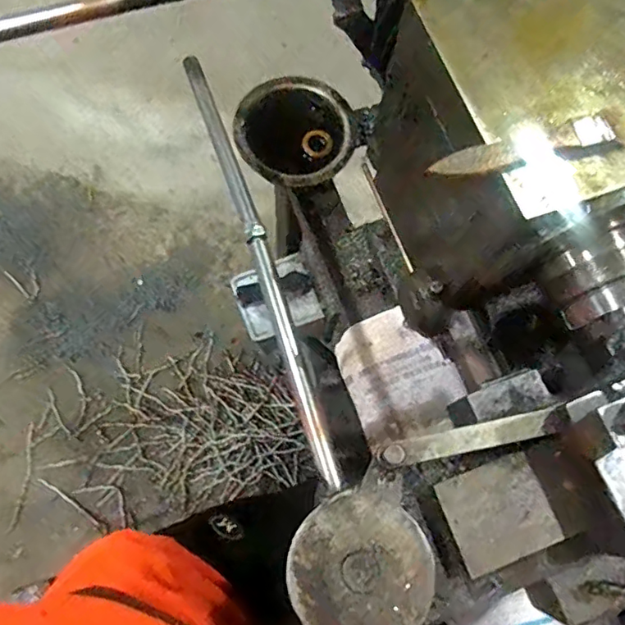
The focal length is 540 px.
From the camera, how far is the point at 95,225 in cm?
139.9

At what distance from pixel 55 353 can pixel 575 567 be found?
119.9 centimetres

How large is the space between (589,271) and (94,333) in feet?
3.88

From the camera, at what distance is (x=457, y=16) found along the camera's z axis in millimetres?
356

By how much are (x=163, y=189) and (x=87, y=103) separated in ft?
1.01

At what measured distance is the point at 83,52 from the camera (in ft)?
4.44

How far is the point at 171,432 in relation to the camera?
48.80 inches

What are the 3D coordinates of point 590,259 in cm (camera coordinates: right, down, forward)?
(18.2, -3.5, 35.4)

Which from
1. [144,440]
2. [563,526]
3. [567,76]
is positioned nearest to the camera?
[567,76]

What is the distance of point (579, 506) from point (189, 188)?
122.9cm

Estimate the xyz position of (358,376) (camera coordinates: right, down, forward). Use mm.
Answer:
(51, 70, 594)

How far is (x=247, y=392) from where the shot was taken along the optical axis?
126.2 centimetres

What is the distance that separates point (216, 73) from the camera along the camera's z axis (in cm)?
153.4

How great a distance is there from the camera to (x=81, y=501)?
3.918 ft

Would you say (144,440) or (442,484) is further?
(144,440)

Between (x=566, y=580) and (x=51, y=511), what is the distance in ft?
3.69

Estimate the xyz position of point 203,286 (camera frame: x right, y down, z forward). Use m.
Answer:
(-0.269, -0.064, 1.337)

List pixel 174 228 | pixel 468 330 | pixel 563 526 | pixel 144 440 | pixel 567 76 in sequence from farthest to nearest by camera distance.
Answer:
pixel 174 228 → pixel 144 440 → pixel 468 330 → pixel 563 526 → pixel 567 76

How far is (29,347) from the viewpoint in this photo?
128.2 centimetres

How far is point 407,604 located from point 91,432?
1.05 meters

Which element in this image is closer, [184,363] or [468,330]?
[468,330]

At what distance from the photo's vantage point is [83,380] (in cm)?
126.2

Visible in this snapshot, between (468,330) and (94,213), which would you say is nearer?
(468,330)
